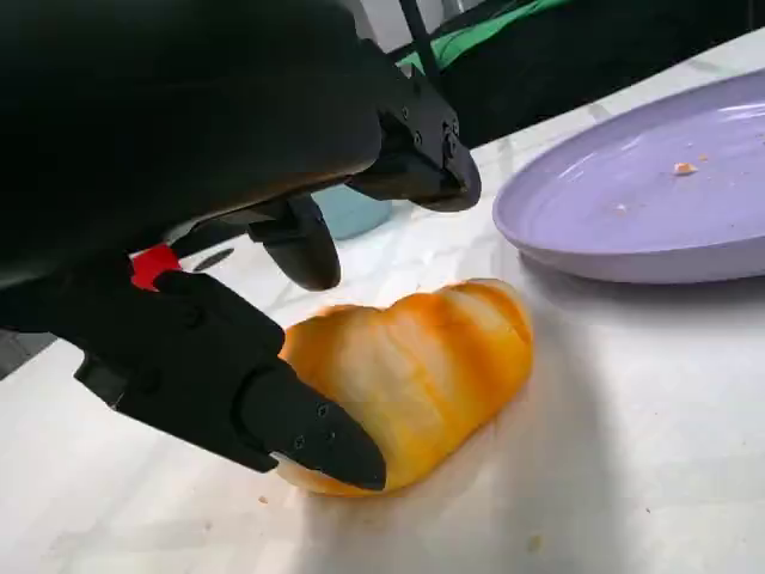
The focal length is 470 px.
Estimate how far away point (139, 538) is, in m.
0.18
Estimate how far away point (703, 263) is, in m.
0.14
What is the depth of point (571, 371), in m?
0.16
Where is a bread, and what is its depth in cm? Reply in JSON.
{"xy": [412, 377], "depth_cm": 13.8}
